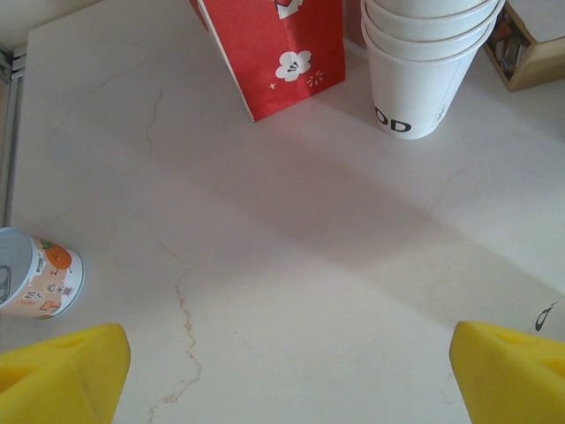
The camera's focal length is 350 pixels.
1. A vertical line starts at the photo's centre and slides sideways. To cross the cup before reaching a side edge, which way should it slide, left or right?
right
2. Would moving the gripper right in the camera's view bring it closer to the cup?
yes
